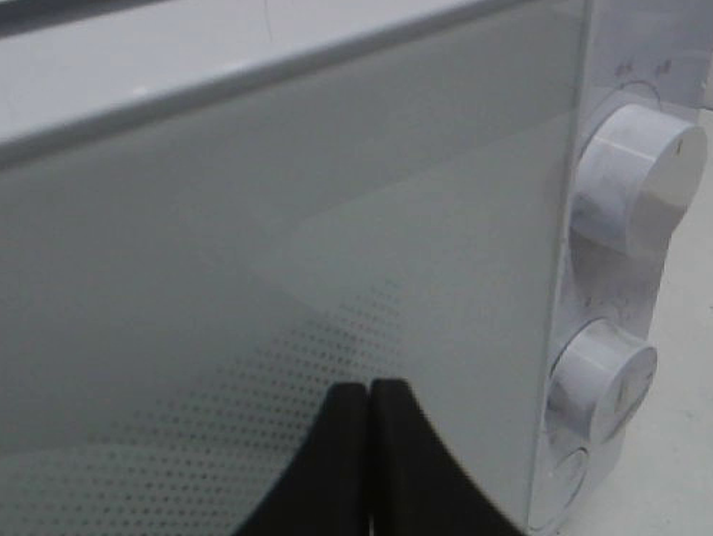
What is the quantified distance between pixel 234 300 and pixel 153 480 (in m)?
0.030

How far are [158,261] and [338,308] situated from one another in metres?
0.037

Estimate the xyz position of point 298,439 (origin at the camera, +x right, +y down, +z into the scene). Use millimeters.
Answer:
(-10, 30, 126)

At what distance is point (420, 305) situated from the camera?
135 mm

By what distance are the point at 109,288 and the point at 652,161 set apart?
14.1 cm

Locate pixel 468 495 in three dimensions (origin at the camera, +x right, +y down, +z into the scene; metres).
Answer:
(0.013, 0.026, 0.084)

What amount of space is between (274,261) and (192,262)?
0.014 metres

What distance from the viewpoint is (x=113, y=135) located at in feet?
0.262

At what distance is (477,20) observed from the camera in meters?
0.111

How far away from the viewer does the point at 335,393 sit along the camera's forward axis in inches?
4.40

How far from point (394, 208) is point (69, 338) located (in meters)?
0.054

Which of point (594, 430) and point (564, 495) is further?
point (564, 495)

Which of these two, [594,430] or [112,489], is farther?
[594,430]

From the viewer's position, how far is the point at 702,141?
193mm

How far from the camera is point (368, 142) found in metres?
0.106

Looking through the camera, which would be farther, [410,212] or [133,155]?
[410,212]

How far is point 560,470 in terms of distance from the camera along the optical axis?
0.275m

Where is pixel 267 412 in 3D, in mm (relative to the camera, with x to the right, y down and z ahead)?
(-15, 24, 117)

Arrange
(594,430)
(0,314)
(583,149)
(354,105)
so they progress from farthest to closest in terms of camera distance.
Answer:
(594,430) > (583,149) > (354,105) > (0,314)

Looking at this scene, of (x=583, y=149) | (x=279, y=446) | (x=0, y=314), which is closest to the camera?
(x=0, y=314)

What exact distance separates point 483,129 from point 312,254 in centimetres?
4.0

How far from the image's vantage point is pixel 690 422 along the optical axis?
0.348 m

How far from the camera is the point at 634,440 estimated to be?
34.4 cm
